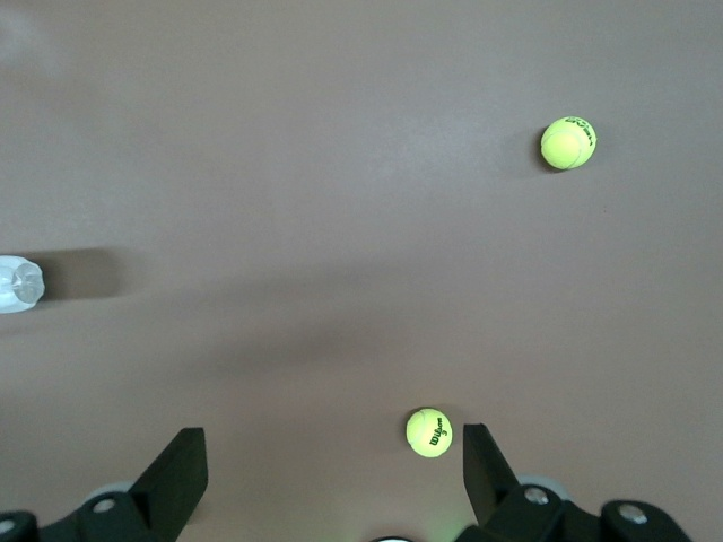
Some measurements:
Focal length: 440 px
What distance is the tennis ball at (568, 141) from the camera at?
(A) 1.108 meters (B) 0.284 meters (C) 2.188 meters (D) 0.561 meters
(D) 0.561 meters
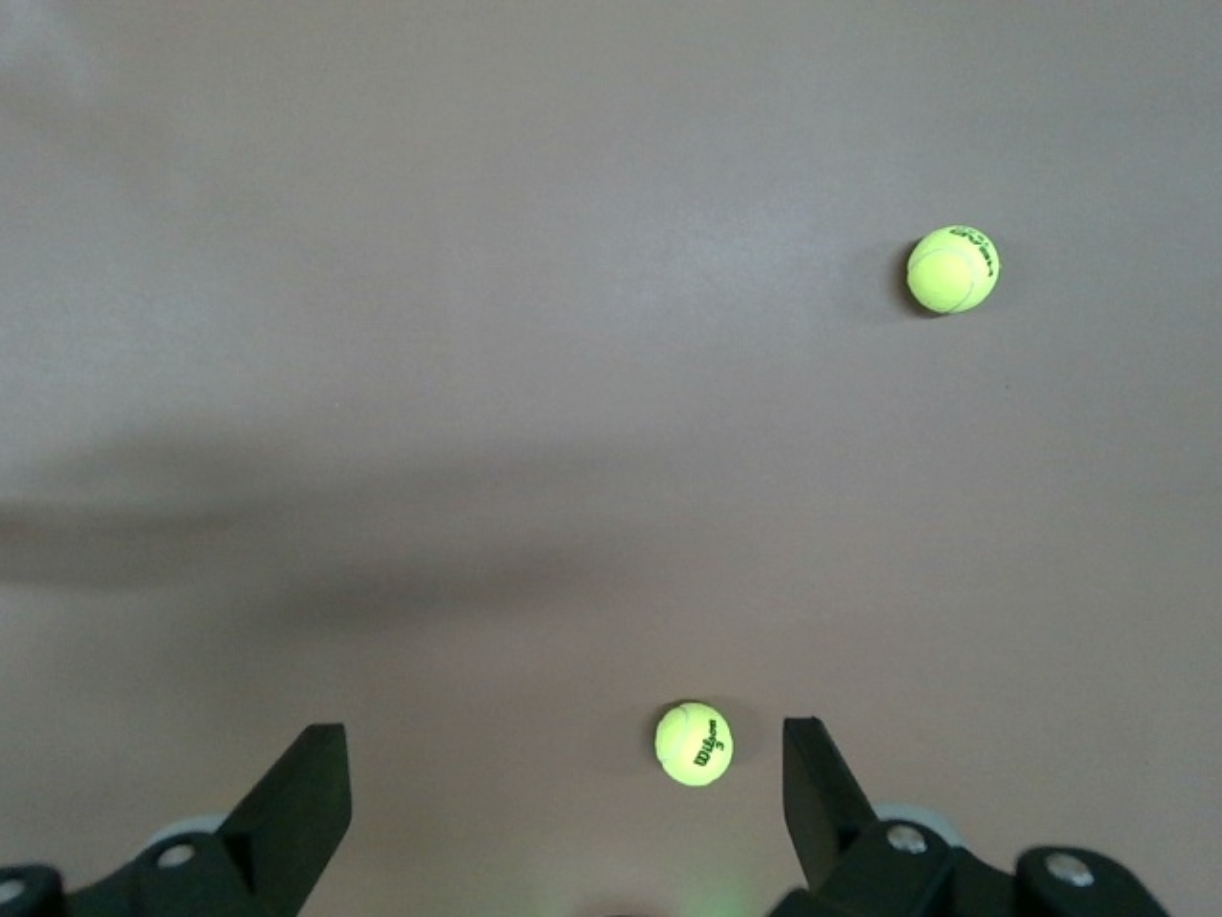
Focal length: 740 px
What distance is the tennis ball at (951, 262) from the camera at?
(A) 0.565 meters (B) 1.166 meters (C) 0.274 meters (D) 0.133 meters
(A) 0.565 meters
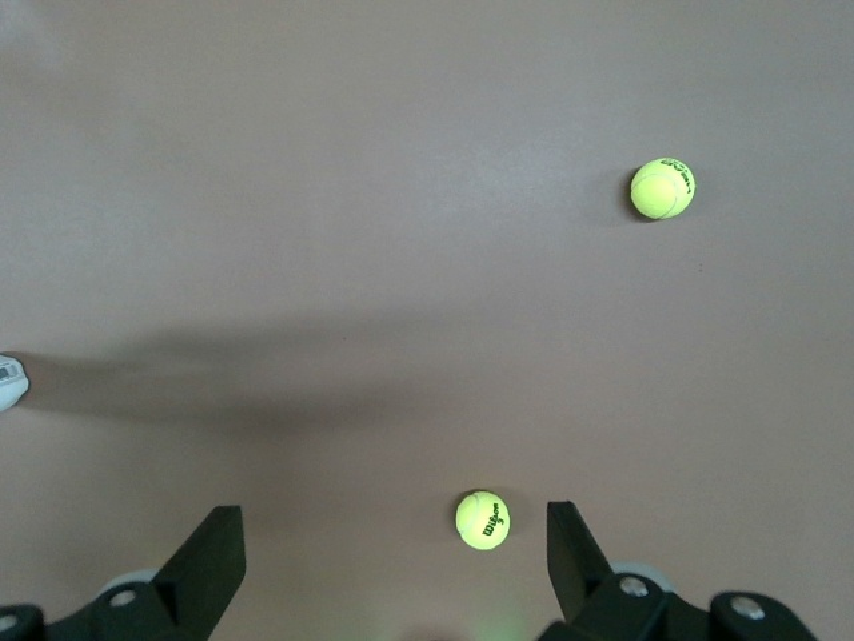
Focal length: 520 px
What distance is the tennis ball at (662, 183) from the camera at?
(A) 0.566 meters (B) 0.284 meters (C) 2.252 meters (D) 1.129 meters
(A) 0.566 meters
